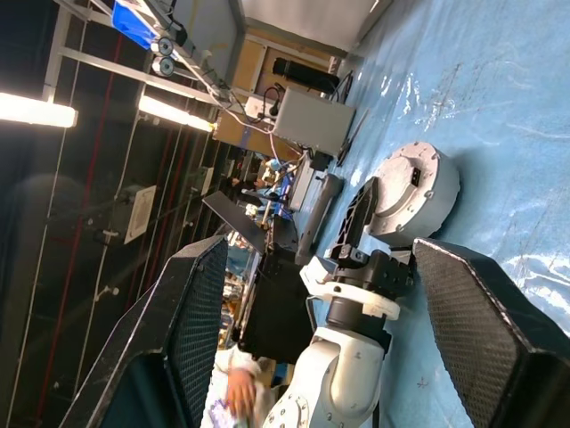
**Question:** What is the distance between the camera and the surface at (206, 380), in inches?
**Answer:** 3.1 inches

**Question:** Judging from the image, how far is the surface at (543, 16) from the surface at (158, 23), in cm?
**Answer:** 57.7 centimeters

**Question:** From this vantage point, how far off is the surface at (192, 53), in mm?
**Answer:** 785 millimeters

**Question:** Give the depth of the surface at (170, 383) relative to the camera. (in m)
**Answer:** 0.062 meters

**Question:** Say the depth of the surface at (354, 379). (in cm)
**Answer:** 25.2 centimeters

